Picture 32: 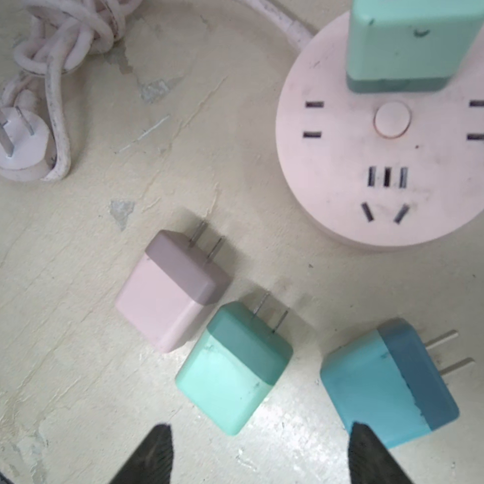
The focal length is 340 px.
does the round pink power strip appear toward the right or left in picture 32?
Right.

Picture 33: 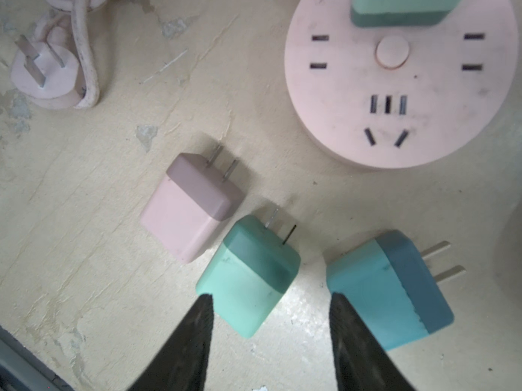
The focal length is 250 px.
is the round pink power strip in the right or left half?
Right.

